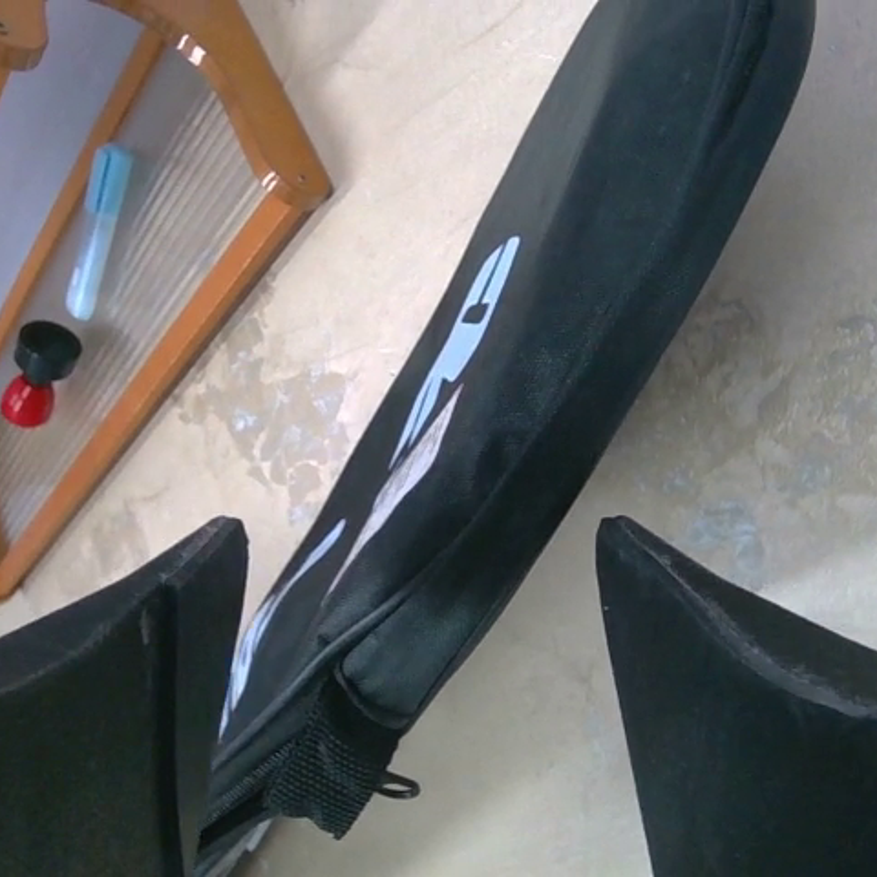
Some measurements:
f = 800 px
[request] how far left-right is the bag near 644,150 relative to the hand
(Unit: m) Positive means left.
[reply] -0.043
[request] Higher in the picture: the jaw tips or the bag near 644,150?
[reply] the bag near 644,150
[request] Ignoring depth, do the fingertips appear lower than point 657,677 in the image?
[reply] no
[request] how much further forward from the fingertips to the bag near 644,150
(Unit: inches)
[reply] 2.3
